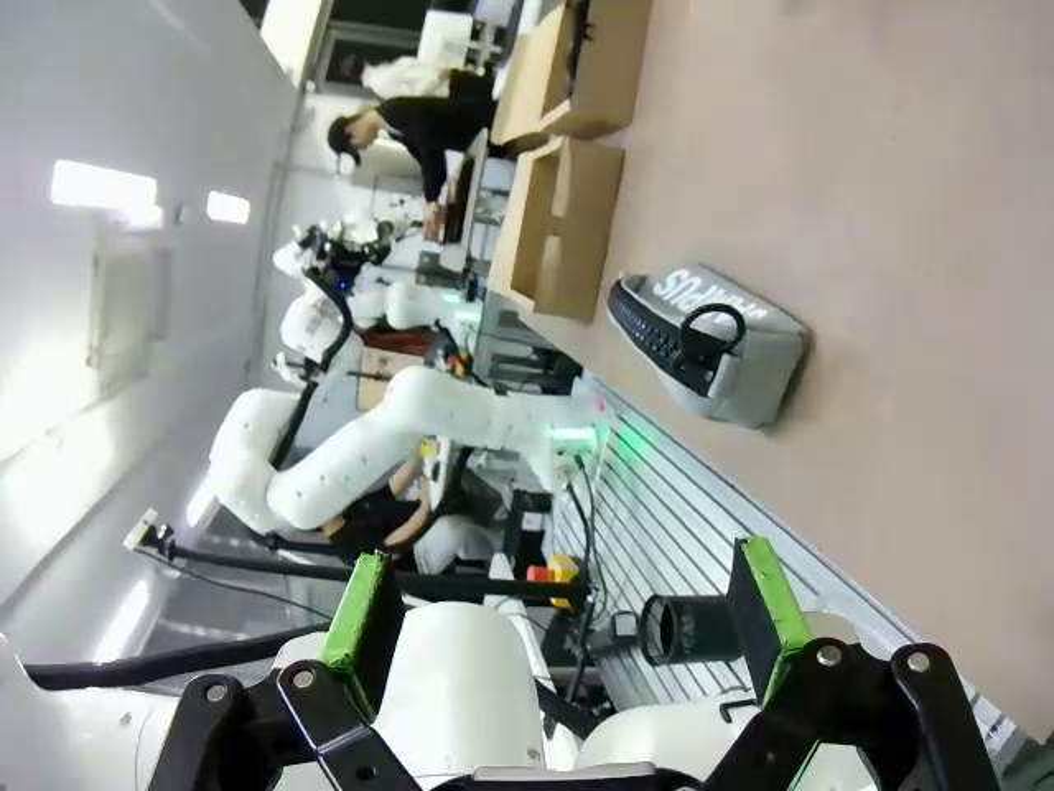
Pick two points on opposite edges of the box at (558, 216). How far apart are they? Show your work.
Physical size ~ 23.7 cm
Edge pixels: (536, 312), (577, 141)
Size in the image = sqrt((577 - 536)**2 + (312 - 141)**2) = 176 px
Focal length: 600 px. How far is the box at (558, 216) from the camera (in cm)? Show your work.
Depth = focal length * physical size / size in the image = 600 * 23.7 / 176 = 80.8 cm
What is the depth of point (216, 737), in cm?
7.9
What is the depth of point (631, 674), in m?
0.844
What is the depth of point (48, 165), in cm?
182.3
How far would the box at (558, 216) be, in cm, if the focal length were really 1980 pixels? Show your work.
Depth = focal length * physical size / size in the image = 1980 * 23.7 / 176 = 266.6 cm
